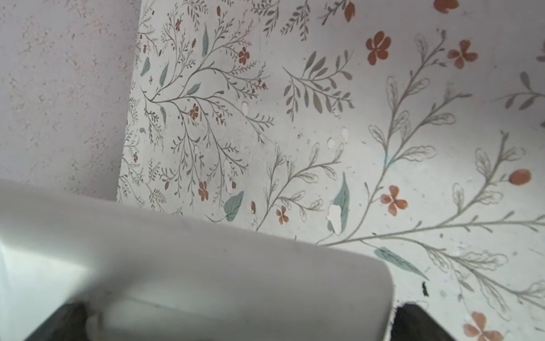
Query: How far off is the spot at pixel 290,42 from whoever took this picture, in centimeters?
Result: I'd say 26 cm.
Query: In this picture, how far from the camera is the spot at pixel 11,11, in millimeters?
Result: Looks like 442 mm.
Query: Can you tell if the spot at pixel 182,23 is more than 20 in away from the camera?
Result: No
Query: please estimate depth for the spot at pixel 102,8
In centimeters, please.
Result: Around 52 cm.
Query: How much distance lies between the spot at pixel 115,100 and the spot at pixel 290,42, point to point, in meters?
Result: About 0.41 m apart.
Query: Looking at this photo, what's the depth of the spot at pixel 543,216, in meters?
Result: The camera is 0.16 m from the spot at pixel 543,216.
